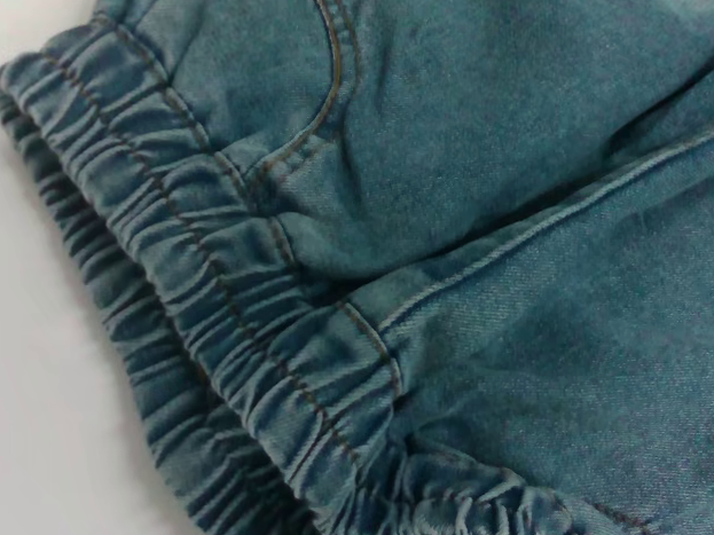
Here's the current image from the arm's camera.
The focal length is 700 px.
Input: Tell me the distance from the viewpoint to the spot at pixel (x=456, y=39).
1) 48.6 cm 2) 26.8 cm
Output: 2
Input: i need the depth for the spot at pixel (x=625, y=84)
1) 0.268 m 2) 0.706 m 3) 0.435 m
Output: 1
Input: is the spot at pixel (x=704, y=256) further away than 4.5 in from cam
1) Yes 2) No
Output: 1
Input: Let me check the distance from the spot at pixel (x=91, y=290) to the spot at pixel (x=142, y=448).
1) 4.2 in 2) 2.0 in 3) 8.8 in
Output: 2
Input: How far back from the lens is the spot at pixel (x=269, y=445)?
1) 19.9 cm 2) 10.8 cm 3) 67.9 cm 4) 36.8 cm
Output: 1
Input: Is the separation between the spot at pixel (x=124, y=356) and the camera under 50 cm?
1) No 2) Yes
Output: 2
